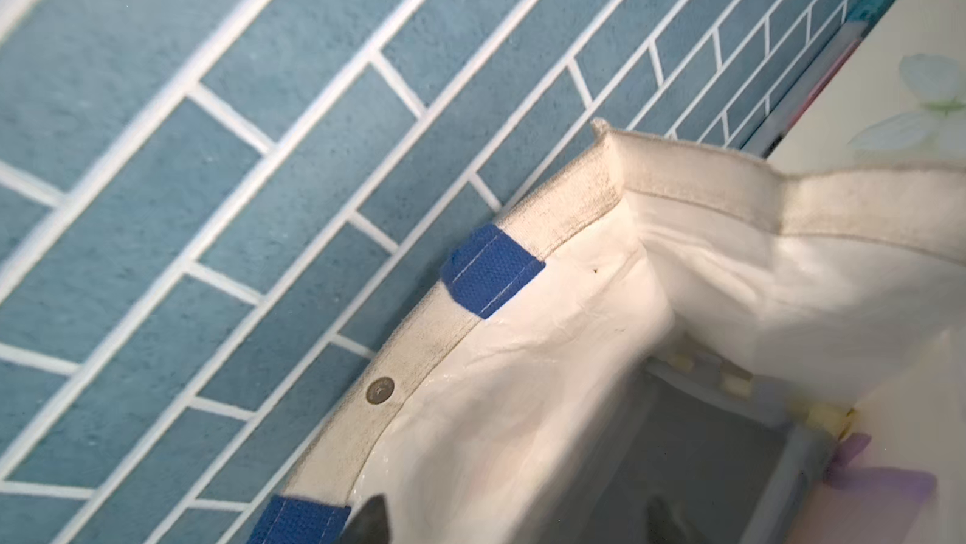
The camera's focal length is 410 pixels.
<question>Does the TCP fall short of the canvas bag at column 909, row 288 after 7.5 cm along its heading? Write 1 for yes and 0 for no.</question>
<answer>0</answer>
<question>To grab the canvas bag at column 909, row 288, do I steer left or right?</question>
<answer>Pretty sure it's right.</answer>
